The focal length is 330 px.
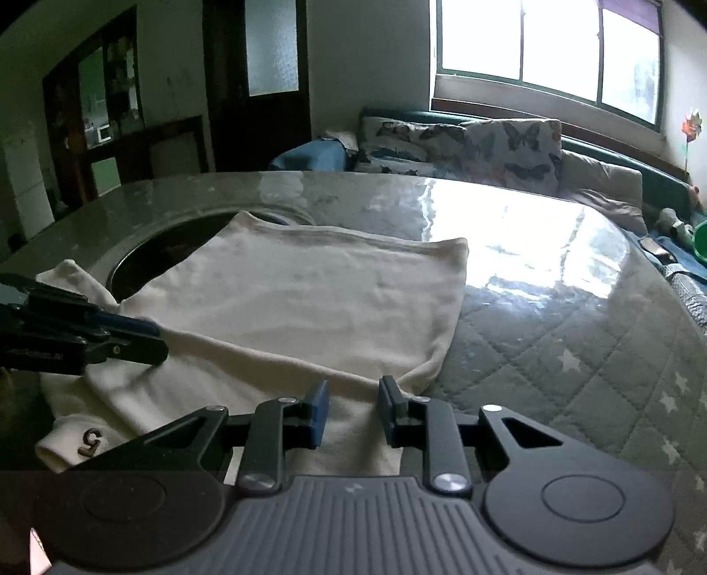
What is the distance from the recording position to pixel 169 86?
2005 millimetres

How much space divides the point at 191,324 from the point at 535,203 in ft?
1.757

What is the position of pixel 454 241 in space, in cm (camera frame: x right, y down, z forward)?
(9.9, -6.6, 31.1)

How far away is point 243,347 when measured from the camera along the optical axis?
20.3 cm

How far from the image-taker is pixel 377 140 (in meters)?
1.675

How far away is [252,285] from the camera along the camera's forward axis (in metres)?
0.285

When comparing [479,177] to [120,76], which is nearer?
[479,177]

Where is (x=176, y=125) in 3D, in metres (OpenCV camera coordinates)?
(-1.379, -1.421, 2.012)

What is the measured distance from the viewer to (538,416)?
172 millimetres

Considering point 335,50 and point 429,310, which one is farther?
point 335,50

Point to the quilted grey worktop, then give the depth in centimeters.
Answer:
(553, 336), 22.8 centimeters

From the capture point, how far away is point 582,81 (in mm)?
1698

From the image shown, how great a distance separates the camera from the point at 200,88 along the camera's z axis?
6.501ft

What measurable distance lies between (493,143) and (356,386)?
1.790 metres

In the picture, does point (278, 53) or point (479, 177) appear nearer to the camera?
point (479, 177)

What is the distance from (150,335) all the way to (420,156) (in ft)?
5.694

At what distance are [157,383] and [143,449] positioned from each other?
142 mm

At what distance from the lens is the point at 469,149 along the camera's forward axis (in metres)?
1.549
